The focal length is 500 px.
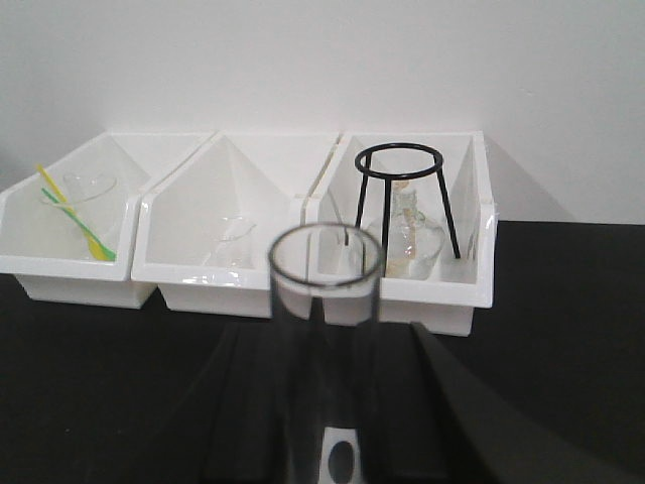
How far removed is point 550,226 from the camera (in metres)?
0.579

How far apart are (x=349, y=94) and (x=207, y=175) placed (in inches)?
7.26

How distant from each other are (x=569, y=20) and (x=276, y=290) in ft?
1.657

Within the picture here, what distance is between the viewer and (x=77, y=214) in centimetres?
53.4

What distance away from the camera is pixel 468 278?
0.447 meters

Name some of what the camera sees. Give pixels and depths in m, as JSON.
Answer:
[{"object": "rack", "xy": [387, 216], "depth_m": 0.439}, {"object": "test tube", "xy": [325, 291], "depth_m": 0.090}]

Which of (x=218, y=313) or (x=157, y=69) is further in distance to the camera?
(x=157, y=69)

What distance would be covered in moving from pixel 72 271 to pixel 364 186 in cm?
29.0

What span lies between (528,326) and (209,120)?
42.3 centimetres

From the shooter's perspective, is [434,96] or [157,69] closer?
[434,96]

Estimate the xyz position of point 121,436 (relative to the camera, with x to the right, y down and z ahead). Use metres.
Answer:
(-0.147, 0.155, 0.370)

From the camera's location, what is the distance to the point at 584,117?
52.3 centimetres

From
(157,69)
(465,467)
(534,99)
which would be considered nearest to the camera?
(465,467)

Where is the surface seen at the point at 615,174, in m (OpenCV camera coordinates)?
(0.318, -0.054, 0.546)

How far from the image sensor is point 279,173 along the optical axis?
61.7cm

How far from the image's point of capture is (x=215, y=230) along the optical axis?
575 millimetres

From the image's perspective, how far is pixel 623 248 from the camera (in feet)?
1.730

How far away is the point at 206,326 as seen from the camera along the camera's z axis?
0.469 metres
